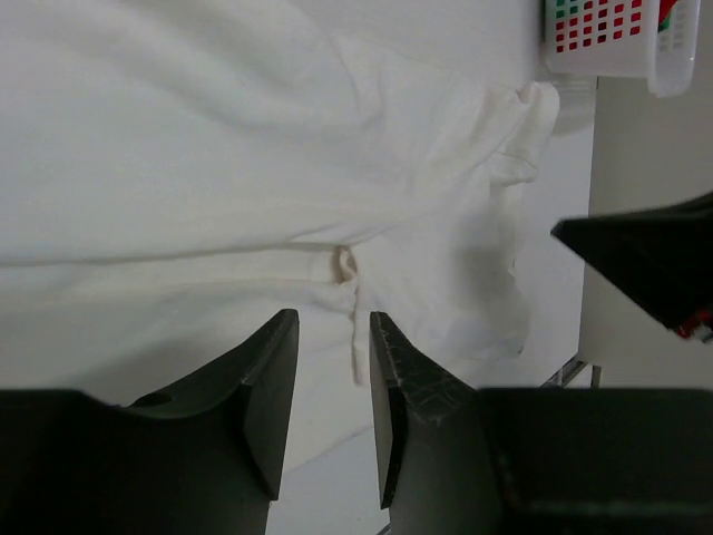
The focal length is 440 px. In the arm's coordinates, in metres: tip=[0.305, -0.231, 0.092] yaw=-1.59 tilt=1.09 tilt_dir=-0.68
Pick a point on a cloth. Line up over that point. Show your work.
Cloth: at (208, 156)
Spot straight below the gripper: (208, 295)
Error right in the picture ≈ 0.001 m
Error up in the picture ≈ 0.062 m
Picture right, in the arm's axes = (cos(yaw), sin(yaw)) = (cos(-1.59), sin(-1.59)) = (-0.019, -1.000)
Picture up, in the arm's axes = (-sin(yaw), cos(yaw)) = (1.000, -0.019)
Move = error right · picture right + error up · picture up = 0.001 · (-0.019, -1.000) + 0.062 · (1.000, -0.019) = (0.062, -0.002) m
New position = tip + move = (0.305, -0.231) + (0.062, -0.002) = (0.367, -0.233) m
Length of the move = √(0.062² + (-0.002)²) = 0.062 m
Lined up to begin with (within 0.02 m)? 0.062 ≥ 0.02, so no
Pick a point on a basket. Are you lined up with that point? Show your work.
Basket: at (599, 38)
Spot straight below the gripper: (208, 295)
Error right in the picture ≈ 0.361 m
Error up in the picture ≈ 0.204 m
Picture right, in the arm's axes = (cos(yaw), sin(yaw)) = (cos(-1.59), sin(-1.59)) = (-0.019, -1.000)
Picture up, in the arm's axes = (-sin(yaw), cos(yaw)) = (1.000, -0.019)
Move = error right · picture right + error up · picture up = 0.361 · (-0.019, -1.000) + 0.204 · (1.000, -0.019) = (0.197, -0.365) m
New position = tip + move = (0.305, -0.231) + (0.197, -0.365) = (0.502, -0.596) m
Length of the move = √(0.197² + (-0.365)²) = 0.415 m
Lined up (within 0.02 m)? 0.415 ≥ 0.02, so no
